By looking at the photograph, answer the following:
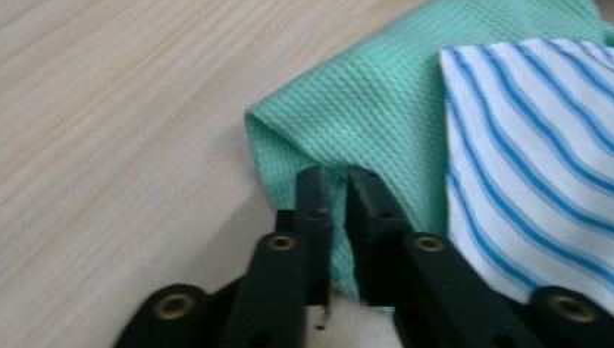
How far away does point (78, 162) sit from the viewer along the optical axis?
0.116 m

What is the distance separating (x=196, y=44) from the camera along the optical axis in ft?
0.447

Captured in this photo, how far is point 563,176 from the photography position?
0.104 m

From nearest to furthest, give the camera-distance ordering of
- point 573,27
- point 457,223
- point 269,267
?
1. point 269,267
2. point 457,223
3. point 573,27

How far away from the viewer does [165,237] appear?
0.112 meters

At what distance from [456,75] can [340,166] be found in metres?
0.051

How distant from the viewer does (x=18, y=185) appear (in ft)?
0.365

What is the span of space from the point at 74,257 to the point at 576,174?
0.557ft

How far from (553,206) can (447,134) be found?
41 mm

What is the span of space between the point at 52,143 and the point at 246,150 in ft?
0.234

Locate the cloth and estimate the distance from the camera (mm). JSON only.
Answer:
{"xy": [376, 107], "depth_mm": 99}

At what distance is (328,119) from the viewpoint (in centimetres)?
10.1

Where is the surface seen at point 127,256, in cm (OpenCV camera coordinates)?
(-6.2, 2.8, 10.9)

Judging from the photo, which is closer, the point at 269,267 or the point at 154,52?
the point at 269,267

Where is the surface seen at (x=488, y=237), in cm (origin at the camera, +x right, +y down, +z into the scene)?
(5.7, 2.0, 9.9)

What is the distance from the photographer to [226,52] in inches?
5.40

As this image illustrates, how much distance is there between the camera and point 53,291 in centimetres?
10.3

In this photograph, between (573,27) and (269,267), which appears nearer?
(269,267)
